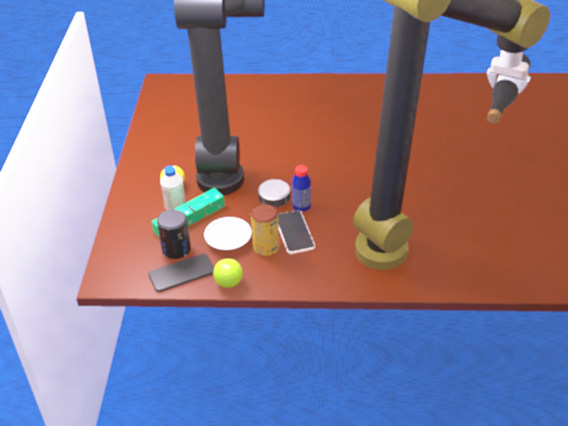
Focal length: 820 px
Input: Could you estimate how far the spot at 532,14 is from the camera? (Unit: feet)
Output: Roughly 6.0 ft.
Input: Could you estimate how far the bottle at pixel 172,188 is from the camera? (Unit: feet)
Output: Roughly 7.1 ft.
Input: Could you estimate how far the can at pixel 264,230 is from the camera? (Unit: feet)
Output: Roughly 6.6 ft.
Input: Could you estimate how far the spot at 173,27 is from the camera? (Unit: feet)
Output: Roughly 15.7 ft.
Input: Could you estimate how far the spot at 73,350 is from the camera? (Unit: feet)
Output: Roughly 8.3 ft.
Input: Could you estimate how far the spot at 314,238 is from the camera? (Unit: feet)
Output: Roughly 6.9 ft.
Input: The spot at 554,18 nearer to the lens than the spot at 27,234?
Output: nope
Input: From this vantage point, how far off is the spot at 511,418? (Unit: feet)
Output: 9.0 ft from the camera.
